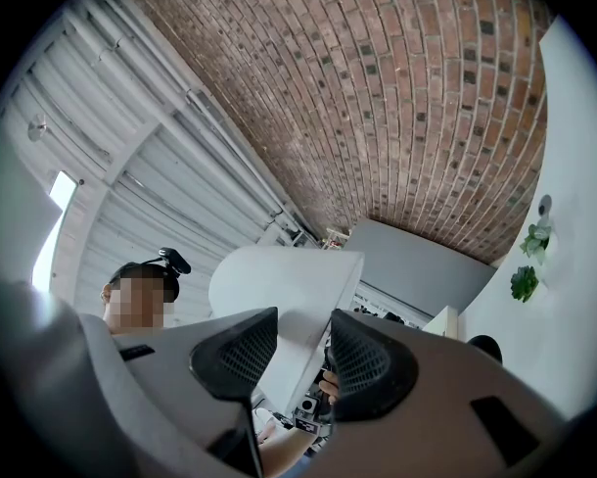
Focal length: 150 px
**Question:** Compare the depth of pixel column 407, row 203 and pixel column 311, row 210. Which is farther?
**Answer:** I think pixel column 311, row 210.

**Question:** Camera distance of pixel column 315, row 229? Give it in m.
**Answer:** Maybe 2.69 metres.

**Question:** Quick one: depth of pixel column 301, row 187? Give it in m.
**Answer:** 1.59 metres, roughly.

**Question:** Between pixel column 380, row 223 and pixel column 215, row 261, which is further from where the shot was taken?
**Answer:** Pixel column 215, row 261 is more distant.

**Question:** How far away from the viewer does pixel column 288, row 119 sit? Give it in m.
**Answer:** I'd estimate 0.82 metres.

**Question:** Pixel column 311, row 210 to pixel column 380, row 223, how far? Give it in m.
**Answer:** Looks like 1.04 metres.

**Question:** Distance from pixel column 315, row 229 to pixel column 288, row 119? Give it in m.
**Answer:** 2.01 metres or so.

